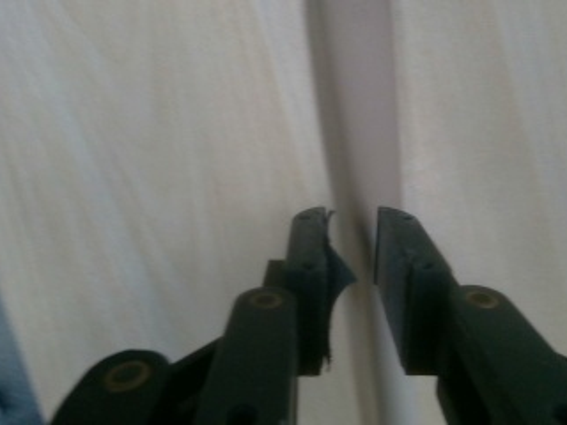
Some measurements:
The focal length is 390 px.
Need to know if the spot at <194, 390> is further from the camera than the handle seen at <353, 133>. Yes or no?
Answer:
No
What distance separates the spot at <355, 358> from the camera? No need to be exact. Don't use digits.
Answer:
Fourteen centimetres
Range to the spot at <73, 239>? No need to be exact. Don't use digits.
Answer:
Fourteen centimetres
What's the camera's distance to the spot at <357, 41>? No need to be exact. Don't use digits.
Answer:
Thirteen centimetres
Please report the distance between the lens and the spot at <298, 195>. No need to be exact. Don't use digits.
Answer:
Fourteen centimetres
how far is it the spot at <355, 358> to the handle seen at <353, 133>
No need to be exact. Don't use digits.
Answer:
Eight centimetres
